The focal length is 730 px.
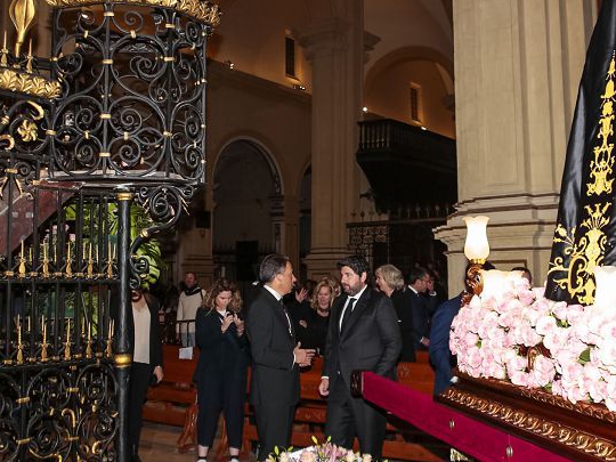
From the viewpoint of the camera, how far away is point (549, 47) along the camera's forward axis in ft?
19.2

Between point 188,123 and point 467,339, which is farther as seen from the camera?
point 188,123

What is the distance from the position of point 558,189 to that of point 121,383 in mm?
3601

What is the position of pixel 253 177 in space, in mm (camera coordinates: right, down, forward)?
(-1682, -1704, 23202)

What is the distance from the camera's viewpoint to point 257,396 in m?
5.22

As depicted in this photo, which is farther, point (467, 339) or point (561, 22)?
point (561, 22)

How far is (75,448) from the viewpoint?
3.94 metres

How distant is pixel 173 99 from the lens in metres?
4.16

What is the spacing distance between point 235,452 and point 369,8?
19.8 meters

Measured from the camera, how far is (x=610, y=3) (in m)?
2.61

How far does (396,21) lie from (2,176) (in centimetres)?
2204

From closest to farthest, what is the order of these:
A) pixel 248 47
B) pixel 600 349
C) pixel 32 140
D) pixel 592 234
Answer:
1. pixel 600 349
2. pixel 592 234
3. pixel 32 140
4. pixel 248 47

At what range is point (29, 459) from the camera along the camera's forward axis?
152 inches

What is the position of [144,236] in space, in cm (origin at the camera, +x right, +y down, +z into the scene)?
(-92, 3, 423)

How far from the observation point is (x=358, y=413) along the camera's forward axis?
517 cm

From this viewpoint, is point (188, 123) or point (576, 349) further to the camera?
point (188, 123)

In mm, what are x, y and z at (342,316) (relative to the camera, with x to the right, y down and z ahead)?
(261, 624, 5351)

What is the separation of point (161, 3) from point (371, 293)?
245cm

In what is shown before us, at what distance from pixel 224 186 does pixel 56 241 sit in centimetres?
1967

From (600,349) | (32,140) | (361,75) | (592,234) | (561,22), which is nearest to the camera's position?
(600,349)

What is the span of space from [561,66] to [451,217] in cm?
157

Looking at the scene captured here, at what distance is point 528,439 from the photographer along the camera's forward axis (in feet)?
6.98

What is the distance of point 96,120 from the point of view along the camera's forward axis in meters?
4.15
